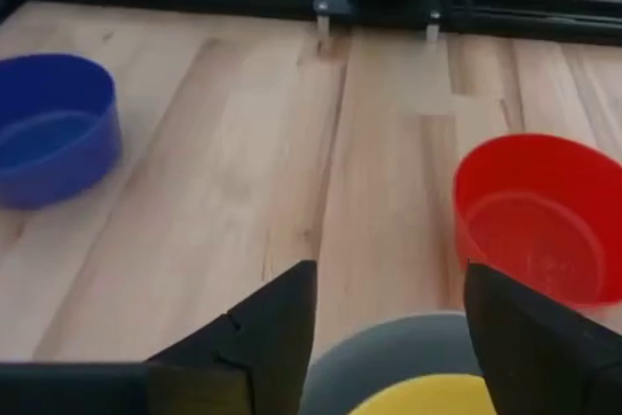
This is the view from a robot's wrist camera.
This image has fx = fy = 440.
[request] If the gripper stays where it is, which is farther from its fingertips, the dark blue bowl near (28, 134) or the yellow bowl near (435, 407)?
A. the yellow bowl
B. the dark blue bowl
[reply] B. the dark blue bowl
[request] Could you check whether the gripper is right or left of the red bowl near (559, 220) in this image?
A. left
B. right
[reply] A. left
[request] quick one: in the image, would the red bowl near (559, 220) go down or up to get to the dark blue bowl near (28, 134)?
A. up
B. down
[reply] A. up
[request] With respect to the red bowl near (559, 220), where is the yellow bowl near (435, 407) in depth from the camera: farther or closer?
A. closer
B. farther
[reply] A. closer
